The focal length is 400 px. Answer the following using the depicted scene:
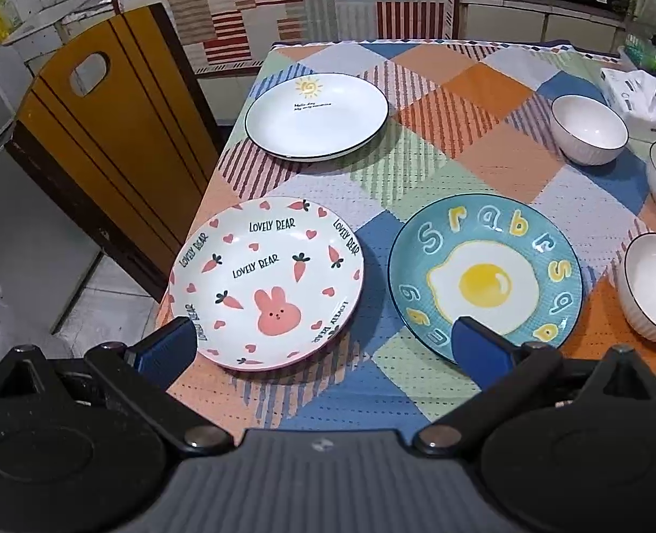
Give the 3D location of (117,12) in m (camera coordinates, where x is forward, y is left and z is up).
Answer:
(1.252, 0.881, 1.038)

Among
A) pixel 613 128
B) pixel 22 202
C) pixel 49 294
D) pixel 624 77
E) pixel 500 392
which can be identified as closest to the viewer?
pixel 500 392

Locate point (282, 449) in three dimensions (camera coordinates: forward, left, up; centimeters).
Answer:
(6.0, 0.7, -3.0)

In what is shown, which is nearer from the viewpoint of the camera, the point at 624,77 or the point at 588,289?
the point at 588,289

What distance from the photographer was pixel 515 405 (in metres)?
0.072

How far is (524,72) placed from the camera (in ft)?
1.961

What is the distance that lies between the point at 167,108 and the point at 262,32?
91.3 centimetres

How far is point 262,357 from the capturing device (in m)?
0.358

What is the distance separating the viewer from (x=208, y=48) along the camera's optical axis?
1.415 meters

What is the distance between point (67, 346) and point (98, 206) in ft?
3.206

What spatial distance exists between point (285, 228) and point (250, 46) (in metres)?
1.289

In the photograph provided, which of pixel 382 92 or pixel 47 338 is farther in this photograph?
pixel 47 338

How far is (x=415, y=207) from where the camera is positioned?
1.508ft

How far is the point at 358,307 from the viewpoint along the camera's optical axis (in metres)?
0.398

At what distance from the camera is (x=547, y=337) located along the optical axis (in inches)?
13.01

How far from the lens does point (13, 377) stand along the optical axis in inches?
2.83

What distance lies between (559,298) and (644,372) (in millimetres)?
323

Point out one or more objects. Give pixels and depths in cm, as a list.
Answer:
- white sun plate [315,115]: 57.1 cm
- rabbit plate [267,282]: 41.7 cm
- wooden chair [100,121]: 54.0 cm
- blue egg plate [485,276]: 39.1 cm
